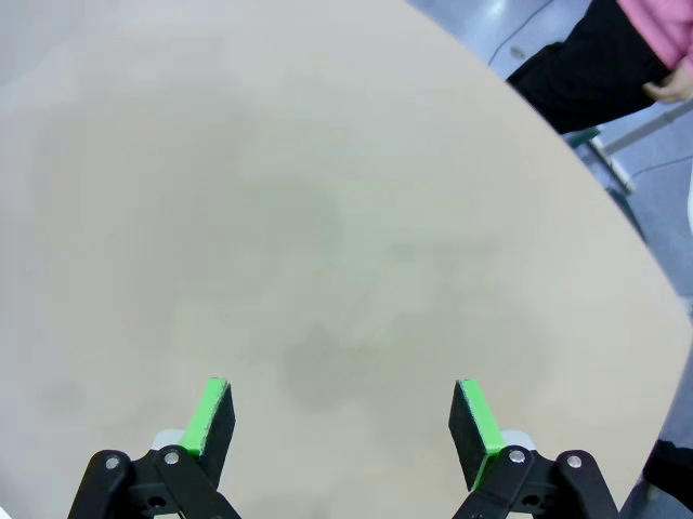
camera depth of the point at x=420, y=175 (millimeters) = 298
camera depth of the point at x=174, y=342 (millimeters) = 242
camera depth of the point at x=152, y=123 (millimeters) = 259
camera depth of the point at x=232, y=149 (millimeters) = 269
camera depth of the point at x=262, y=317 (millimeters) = 257
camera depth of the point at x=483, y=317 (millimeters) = 292
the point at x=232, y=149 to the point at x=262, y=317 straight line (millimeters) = 123
